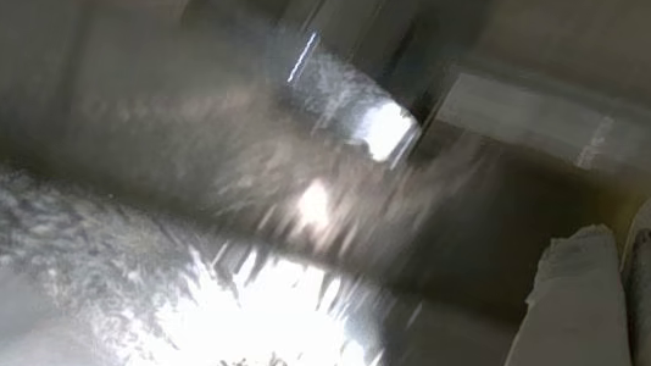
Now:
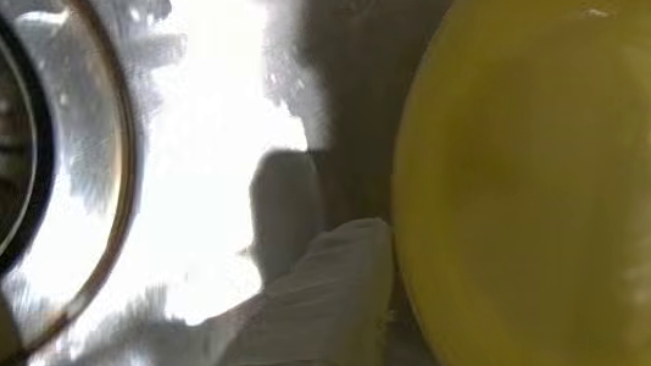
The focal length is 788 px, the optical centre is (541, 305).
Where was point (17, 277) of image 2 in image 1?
out of view
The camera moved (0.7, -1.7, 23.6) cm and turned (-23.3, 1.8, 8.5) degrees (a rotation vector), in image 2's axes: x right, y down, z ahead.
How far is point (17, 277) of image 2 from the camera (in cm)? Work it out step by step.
Match in image 1: out of view, so can't triangulate
Depth by eye ~ 17.6 cm
